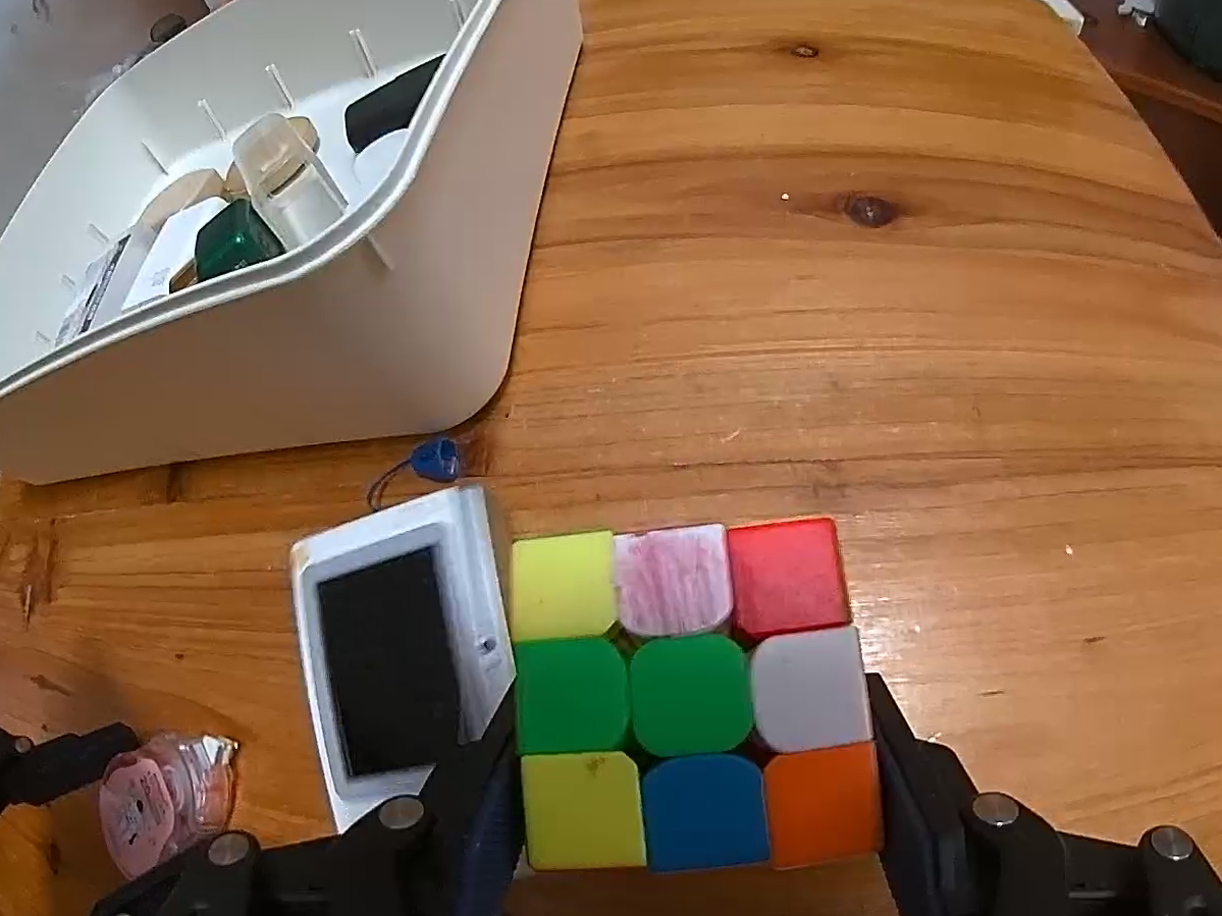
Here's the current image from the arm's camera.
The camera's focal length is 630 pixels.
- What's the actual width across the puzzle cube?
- 0.018 metres
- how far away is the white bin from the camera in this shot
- 0.105 metres
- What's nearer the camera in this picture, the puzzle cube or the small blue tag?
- The puzzle cube
